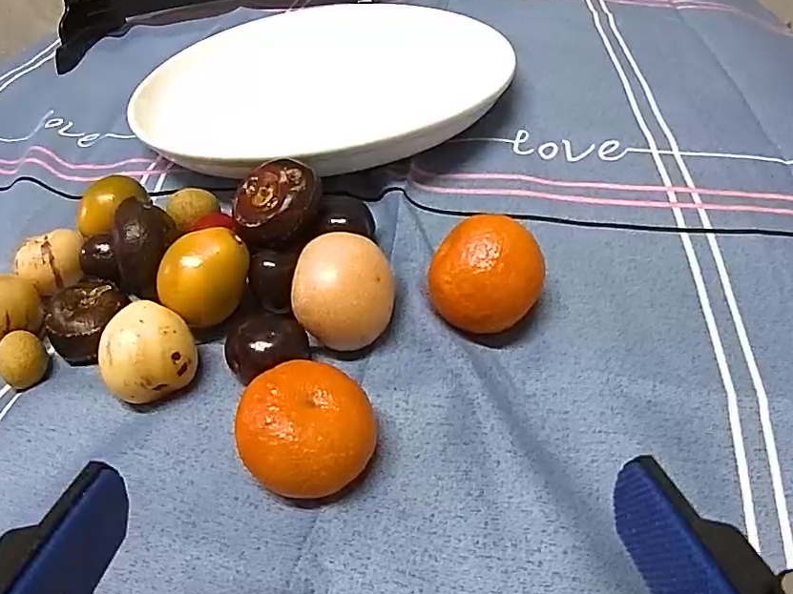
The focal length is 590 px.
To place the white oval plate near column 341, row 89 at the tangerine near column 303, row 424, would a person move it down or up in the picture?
down
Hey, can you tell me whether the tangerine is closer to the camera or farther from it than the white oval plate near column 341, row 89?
closer
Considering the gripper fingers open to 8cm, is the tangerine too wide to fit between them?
no
